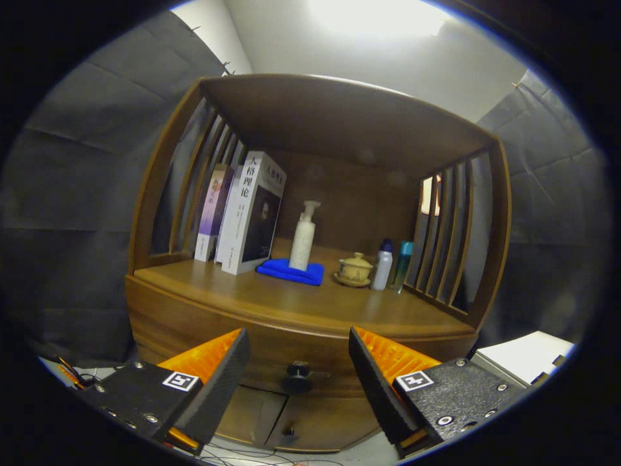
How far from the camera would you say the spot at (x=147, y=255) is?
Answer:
Somewhere near 9.8 inches.
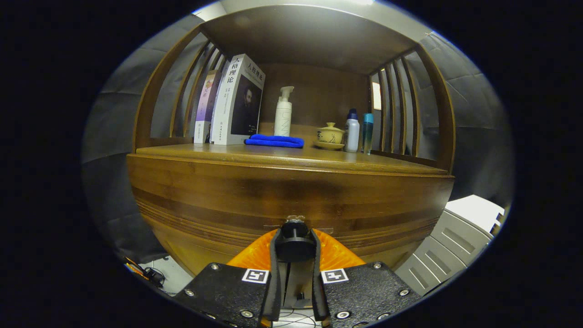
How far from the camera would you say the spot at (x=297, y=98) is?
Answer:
Somewhere near 17.7 inches.
